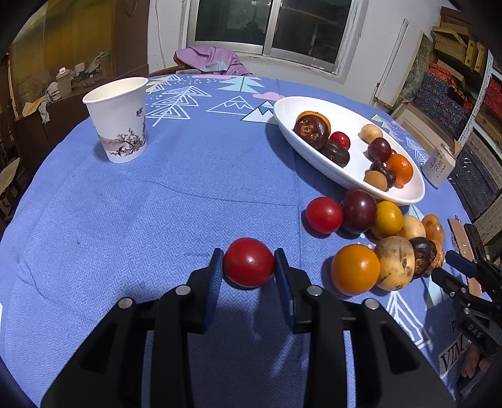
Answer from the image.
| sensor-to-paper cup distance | 126 millimetres |
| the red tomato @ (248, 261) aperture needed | 31 millimetres |
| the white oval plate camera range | 308 millimetres |
